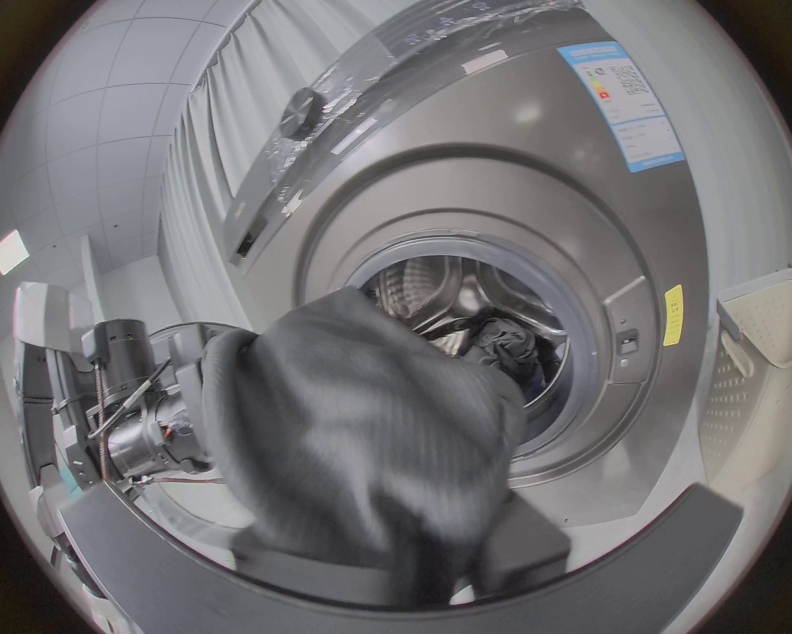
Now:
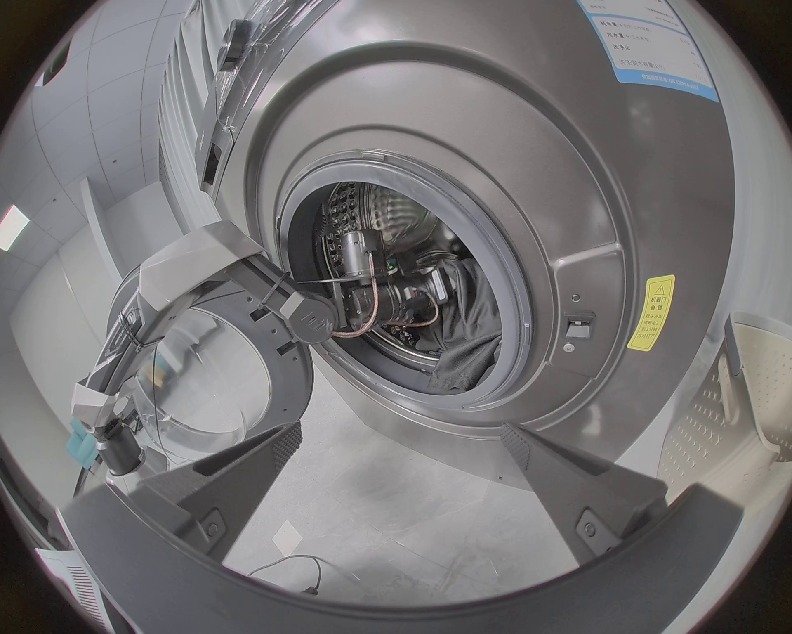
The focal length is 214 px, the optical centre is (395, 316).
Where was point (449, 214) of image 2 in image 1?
[532, 277]
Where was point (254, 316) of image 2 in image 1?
hidden
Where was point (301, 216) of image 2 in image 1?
[362, 290]
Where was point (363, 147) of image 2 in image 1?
[451, 227]
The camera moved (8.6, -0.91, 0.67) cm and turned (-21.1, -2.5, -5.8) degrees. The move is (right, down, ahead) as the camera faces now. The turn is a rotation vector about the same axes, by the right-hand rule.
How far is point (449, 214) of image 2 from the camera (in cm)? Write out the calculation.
Match in image 1: (532, 277)
Lens distortion: too large to triangulate
Depth by eye: about 12.3 cm
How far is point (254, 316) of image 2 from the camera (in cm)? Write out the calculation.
Match in image 1: hidden, so can't triangulate
Depth by eye: about 31.6 cm
